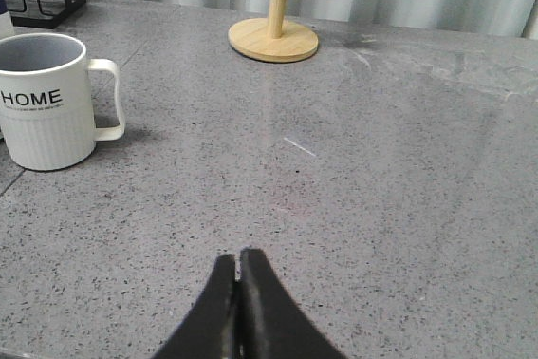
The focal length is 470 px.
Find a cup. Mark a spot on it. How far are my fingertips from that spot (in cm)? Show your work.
Where the fingertips would meet: pixel (244, 287), depth: about 11.7 cm
Cup: pixel (46, 56), depth: about 41.9 cm
Forward = object depth - fingertip depth = 41.9 - 11.7 = 30.2 cm
Right of the fingertips: about -16.8 cm
Down from the fingertips: about -12.3 cm
Distance = sqrt(forward^2 + right^2 + down^2) = sqrt(30.2^2 + (-16.8)^2 + (-12.3)^2) = 36.7 cm
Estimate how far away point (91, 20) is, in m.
0.713
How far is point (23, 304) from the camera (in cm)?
30.4
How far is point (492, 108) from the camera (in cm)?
53.7
